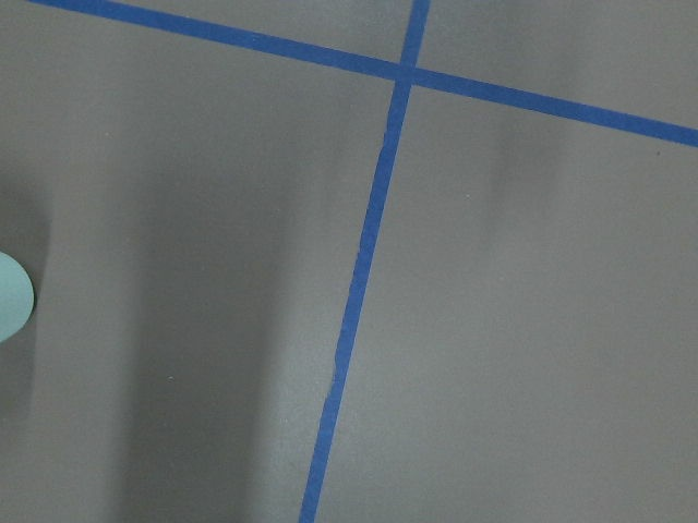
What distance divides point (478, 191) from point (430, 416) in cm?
14.8

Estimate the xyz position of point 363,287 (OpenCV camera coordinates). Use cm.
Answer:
(0.9, 1.7, 31.8)

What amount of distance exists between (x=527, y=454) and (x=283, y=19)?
12.42 inches

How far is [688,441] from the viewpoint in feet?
1.083

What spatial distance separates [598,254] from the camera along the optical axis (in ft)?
1.039

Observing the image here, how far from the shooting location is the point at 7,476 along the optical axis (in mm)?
329

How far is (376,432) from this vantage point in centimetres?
32.8

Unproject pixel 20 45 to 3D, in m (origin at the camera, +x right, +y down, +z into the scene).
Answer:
(-0.198, -0.129, 0.301)

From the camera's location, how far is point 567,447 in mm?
329

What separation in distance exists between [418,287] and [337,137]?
4.16 inches

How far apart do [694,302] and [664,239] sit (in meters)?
0.046

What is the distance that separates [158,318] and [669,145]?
1.104ft

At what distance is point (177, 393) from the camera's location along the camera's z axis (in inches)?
12.76

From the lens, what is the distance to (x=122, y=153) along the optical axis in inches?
12.12

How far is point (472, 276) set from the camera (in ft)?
1.042

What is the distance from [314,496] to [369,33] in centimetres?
29.6

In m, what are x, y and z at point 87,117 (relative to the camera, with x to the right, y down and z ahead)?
(-0.159, -0.087, 0.306)

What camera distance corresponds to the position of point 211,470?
329 millimetres

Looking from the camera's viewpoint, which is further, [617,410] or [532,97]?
[617,410]

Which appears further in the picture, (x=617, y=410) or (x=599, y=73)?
(x=617, y=410)
